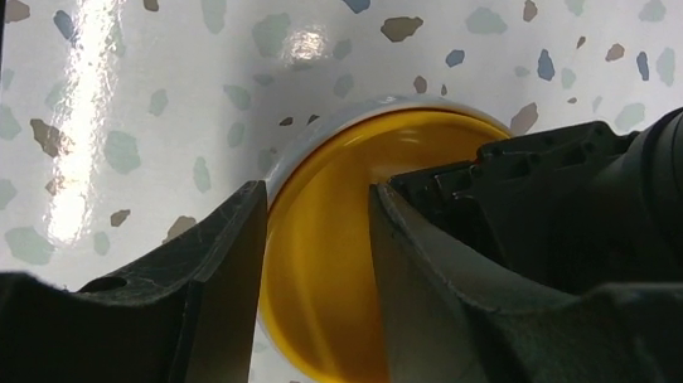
How much distance separates the camera from the yellow bowl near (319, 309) (mm)? Number only.
Answer: 201
